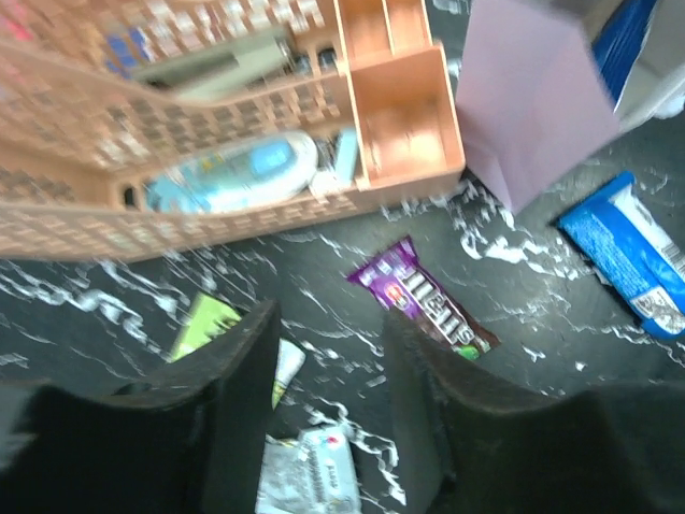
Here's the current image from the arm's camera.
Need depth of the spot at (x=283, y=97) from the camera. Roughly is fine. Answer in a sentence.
The spot at (x=283, y=97) sits 12 inches from the camera.
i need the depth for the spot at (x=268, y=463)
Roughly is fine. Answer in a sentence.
In camera coordinates, the spot at (x=268, y=463) has a depth of 14 inches.
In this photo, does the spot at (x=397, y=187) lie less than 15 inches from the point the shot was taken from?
Yes.
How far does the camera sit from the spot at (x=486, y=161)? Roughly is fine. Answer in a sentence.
The depth of the spot at (x=486, y=161) is 12 inches.
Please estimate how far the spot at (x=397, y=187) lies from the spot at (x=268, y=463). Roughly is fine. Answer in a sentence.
As the crow flies, the spot at (x=397, y=187) to the spot at (x=268, y=463) is 10 inches.
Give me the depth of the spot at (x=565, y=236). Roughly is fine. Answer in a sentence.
From where the picture was taken, the spot at (x=565, y=236) is about 13 inches away.
